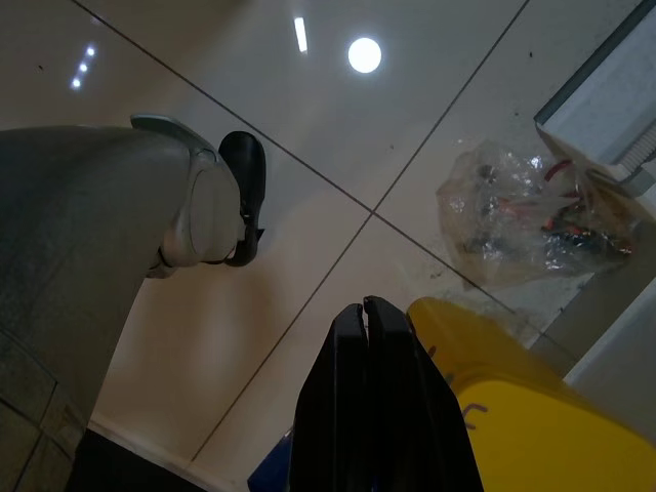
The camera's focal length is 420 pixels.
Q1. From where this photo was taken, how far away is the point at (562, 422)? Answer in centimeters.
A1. 41.7

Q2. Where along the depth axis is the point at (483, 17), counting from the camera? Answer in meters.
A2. 0.586

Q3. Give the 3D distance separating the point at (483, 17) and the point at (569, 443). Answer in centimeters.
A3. 55.1

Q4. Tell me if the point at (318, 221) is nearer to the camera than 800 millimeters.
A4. Yes

